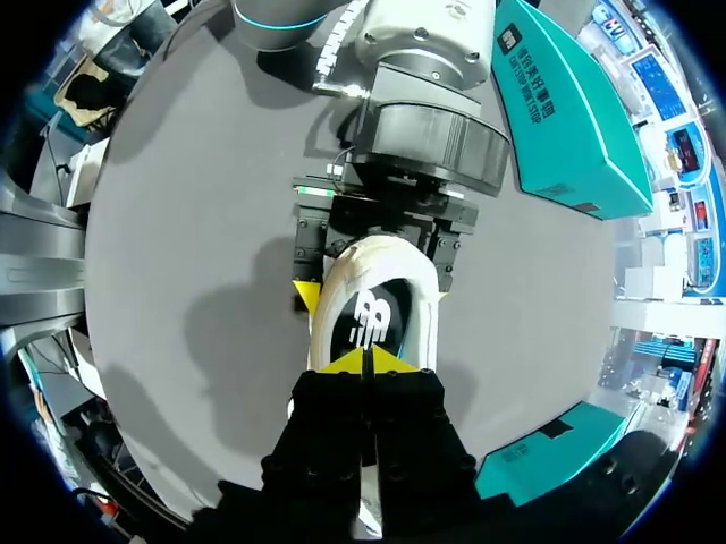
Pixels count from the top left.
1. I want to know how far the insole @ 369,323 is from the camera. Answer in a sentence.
From where the picture was taken, the insole @ 369,323 is about 18.4 cm away.
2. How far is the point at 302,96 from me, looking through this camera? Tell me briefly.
The camera depth at the point at 302,96 is 22.1 cm.
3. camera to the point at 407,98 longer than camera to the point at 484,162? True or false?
true
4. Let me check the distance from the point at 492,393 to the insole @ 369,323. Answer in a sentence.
Taking depth into account, the point at 492,393 and the insole @ 369,323 are 21.6 cm apart.
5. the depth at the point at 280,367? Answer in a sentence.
The z-distance from the camera to the point at 280,367 is 20.9 cm.
